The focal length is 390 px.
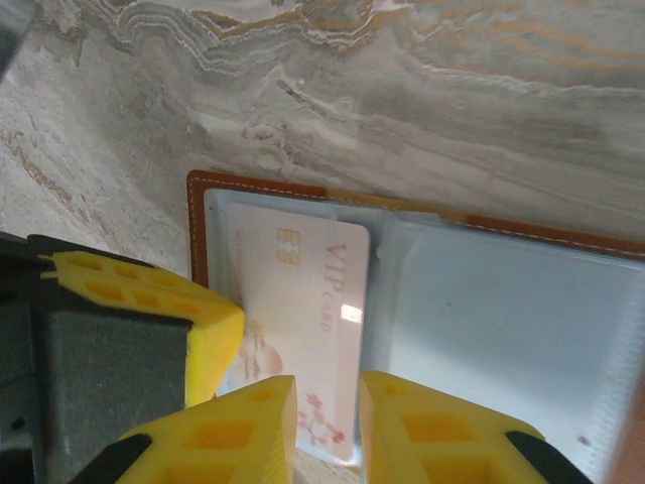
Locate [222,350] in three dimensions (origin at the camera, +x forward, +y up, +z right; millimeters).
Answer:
(127, -35, -33)

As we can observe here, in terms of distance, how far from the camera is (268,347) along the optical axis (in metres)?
0.145

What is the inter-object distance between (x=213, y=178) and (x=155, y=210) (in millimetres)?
41

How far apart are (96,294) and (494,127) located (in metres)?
0.109

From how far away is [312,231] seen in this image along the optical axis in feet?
0.408

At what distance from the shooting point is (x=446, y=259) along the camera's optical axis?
0.354 feet

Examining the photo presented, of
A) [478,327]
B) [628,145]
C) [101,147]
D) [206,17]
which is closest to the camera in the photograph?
[628,145]

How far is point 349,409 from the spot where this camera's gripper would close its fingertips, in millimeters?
45

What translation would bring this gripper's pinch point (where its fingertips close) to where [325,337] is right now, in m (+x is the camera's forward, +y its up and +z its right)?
(0.037, 0.004, -0.001)

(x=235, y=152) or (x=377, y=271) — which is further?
(x=235, y=152)

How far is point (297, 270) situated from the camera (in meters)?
0.130

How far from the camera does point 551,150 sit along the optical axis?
3.60 inches

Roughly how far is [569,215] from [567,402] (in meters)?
0.048

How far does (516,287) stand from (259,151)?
0.296 ft

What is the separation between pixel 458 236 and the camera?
0.105 metres

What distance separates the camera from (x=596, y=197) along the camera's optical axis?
8.9cm

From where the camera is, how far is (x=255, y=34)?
0.124 m

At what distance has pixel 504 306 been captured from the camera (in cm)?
10.3

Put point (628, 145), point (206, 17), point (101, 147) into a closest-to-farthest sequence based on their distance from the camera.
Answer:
point (628, 145) → point (206, 17) → point (101, 147)

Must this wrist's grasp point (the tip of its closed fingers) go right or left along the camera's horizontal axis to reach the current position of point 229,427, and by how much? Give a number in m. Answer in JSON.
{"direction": "left", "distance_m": 0.018}

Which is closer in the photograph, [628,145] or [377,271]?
[628,145]

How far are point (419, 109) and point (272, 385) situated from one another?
0.256 ft

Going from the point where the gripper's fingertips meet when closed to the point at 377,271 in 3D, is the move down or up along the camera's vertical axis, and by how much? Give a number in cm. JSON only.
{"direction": "up", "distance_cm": 2.7}

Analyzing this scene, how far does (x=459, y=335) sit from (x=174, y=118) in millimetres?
128

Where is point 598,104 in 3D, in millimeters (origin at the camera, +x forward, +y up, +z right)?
(85, 30, 60)

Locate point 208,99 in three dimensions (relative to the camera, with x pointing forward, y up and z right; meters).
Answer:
(0.141, 0.051, -0.041)
